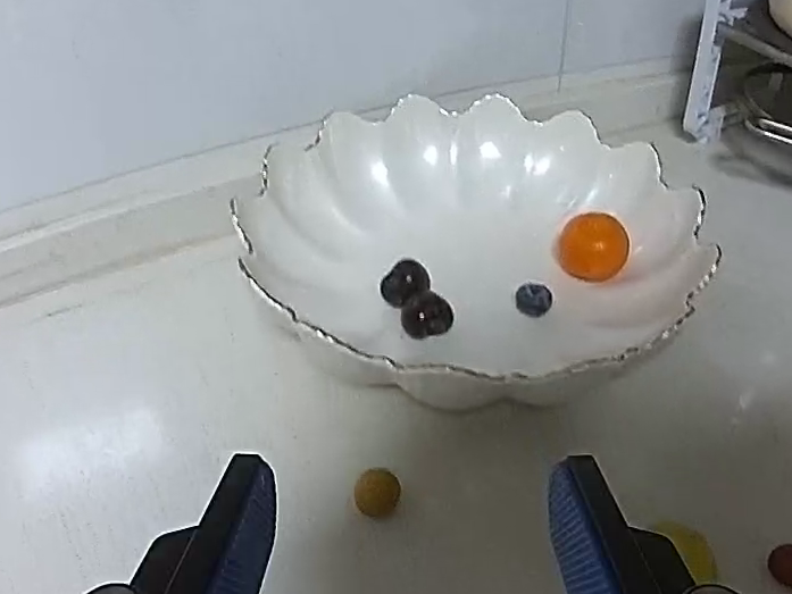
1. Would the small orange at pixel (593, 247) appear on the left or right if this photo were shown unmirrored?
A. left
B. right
B. right
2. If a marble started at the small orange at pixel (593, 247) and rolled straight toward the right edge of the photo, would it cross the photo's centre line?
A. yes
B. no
B. no
